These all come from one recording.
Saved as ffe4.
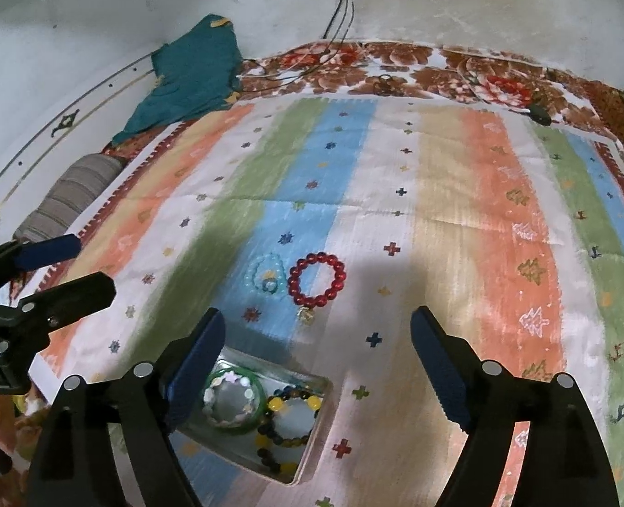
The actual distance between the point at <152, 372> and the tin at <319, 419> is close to 14.0 centimeters.
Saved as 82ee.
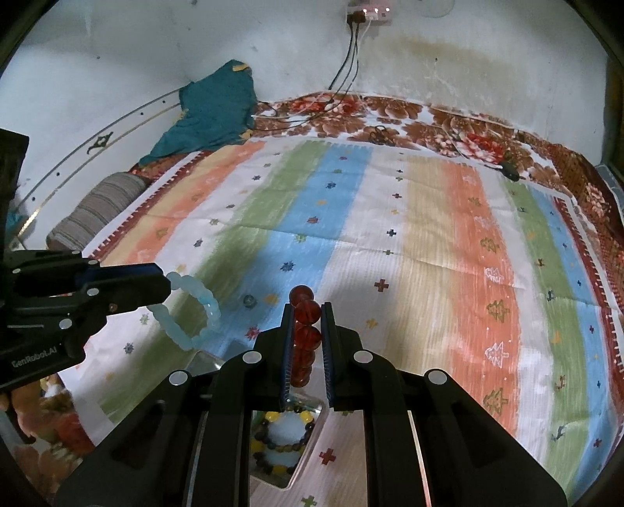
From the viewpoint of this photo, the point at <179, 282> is 13.2 centimeters away.
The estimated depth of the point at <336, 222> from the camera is 41.9 centimeters.
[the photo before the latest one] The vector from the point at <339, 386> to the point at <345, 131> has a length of 46.3 centimeters.
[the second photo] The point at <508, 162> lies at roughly 51.9 centimeters from the camera.
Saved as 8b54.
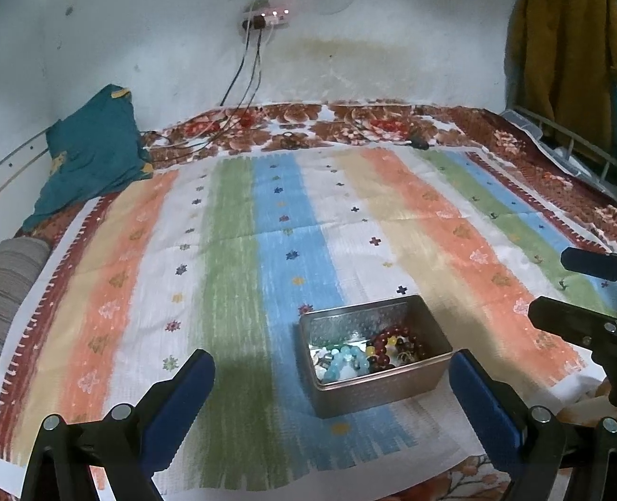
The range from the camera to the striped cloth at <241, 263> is 45.6 centimeters.
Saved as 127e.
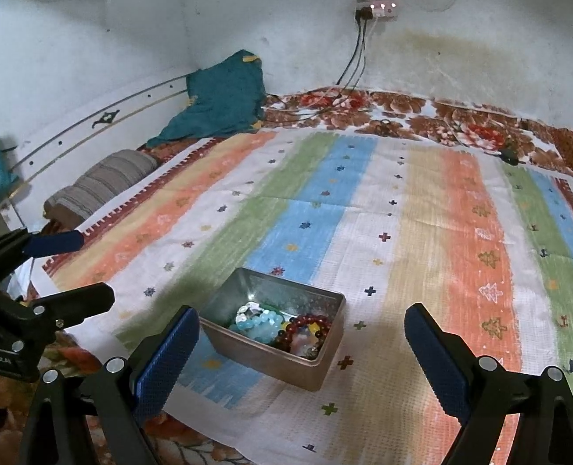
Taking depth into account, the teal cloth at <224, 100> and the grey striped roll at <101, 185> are 61.0 centimeters apart.
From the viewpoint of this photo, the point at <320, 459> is 18.0 centimeters away.
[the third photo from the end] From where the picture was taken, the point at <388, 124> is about 69.3 centimeters away.
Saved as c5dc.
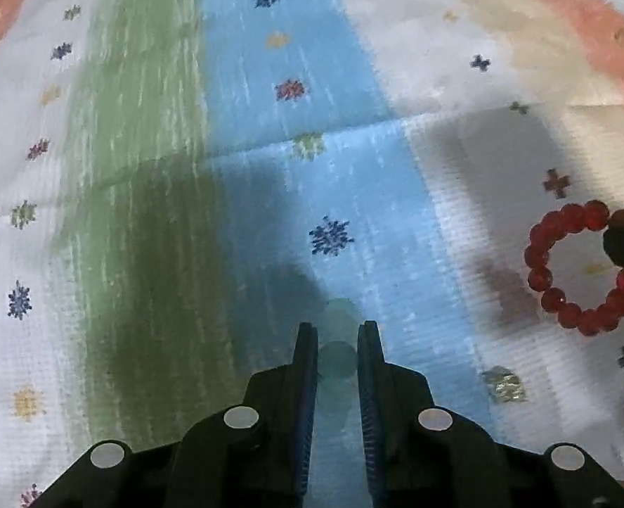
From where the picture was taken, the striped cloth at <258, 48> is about 29.0 centimeters away.
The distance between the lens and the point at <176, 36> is 30.2 centimeters.
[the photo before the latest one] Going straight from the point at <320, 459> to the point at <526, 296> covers 36.6 centimeters.
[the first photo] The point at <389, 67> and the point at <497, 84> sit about 32.8 centimeters from each other.
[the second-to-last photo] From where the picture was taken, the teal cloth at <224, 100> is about 101.3 centimeters away.
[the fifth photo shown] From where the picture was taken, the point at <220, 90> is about 27.4 centimeters away.
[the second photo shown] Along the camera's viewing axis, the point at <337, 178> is 51.5 centimeters out.
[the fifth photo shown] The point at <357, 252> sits 22.2 centimeters from the camera.
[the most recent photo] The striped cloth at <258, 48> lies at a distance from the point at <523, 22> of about 22.8 centimeters.
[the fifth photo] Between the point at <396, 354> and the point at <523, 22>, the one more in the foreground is the point at <396, 354>.
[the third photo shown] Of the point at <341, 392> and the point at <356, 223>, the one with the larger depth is the point at <356, 223>.
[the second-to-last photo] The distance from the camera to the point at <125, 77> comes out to 90.2 centimeters.
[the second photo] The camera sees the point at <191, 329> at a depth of 29.6 centimeters.
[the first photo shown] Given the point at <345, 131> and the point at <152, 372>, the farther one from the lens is the point at <345, 131>.
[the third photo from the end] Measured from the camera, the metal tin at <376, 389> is 24.3 centimeters away.
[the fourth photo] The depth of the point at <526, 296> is 28.0 centimeters.
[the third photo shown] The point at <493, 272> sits 42.8 centimeters from the camera.
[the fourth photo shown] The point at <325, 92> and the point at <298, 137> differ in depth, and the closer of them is the point at <298, 137>.
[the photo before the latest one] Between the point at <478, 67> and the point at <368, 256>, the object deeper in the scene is the point at <478, 67>.
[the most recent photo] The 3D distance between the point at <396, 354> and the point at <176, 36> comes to 28.4 centimeters.
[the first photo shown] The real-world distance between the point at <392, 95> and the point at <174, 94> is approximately 68.8 centimeters.
